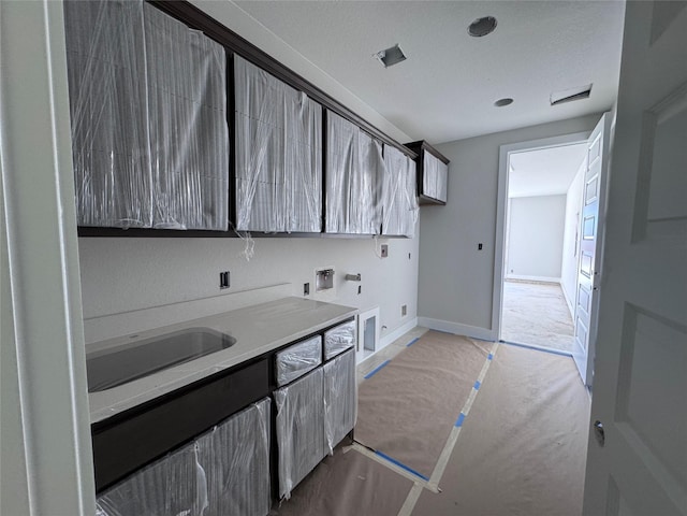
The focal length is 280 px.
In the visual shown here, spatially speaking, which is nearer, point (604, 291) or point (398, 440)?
point (604, 291)

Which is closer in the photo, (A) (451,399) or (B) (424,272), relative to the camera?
(A) (451,399)

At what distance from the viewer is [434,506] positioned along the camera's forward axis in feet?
4.48

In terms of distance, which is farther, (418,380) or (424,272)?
(424,272)

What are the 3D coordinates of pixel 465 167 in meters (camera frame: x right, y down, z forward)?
(1.51, -1.12, 3.47)

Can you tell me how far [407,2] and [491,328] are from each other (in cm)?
326

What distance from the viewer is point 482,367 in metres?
2.76

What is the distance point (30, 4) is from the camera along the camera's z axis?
299mm

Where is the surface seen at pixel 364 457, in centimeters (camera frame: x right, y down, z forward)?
(12, 117, 165)

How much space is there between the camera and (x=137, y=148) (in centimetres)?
94

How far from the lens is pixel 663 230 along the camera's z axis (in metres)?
0.52

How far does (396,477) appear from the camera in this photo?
4.99 feet

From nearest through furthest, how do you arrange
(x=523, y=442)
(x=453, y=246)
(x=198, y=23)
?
(x=198, y=23) → (x=523, y=442) → (x=453, y=246)

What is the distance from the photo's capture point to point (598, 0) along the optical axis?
56.1 inches

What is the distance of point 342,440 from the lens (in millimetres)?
1717

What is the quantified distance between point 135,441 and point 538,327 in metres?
4.63

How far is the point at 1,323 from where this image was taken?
0.29 m

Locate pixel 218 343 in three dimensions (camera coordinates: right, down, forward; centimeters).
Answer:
(-59, 41, 133)

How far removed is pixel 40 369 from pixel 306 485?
5.16 feet

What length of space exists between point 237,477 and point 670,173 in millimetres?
1536

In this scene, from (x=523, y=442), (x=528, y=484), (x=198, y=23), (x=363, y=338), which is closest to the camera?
(x=198, y=23)

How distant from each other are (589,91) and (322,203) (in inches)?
97.9

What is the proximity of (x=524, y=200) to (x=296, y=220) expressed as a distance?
28.7 ft
